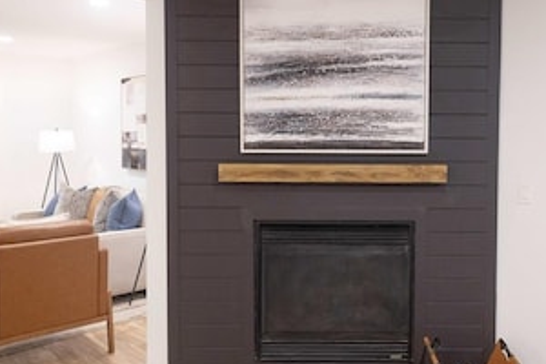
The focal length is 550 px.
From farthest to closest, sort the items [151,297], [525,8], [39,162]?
[39,162], [151,297], [525,8]

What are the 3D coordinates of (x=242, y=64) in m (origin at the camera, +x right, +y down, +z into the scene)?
(-0.15, -0.62, 2.92)

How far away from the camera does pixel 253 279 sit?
3046mm

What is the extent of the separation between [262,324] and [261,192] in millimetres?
728

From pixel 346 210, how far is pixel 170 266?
39.4 inches

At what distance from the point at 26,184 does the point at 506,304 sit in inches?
245

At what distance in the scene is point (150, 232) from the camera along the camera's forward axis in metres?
3.19

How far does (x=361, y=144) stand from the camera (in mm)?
2872

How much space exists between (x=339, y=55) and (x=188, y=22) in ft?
2.69

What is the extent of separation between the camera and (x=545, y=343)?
275cm

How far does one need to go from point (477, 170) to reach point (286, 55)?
46.4 inches

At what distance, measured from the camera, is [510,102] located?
277 cm

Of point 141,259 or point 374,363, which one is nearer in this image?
point 374,363

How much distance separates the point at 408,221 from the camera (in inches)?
114

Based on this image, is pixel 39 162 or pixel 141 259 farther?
pixel 39 162

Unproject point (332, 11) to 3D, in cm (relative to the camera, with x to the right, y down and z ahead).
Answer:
(32, -89, 283)

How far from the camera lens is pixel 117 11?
460cm

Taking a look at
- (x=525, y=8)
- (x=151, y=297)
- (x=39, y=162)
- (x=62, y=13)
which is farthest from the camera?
(x=39, y=162)

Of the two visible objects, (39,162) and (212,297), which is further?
(39,162)

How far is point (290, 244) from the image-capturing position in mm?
3037

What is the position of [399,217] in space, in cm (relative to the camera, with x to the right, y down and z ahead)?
(68, 19, 291)

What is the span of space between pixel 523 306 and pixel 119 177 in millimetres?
4852

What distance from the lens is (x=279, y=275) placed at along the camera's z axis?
121 inches
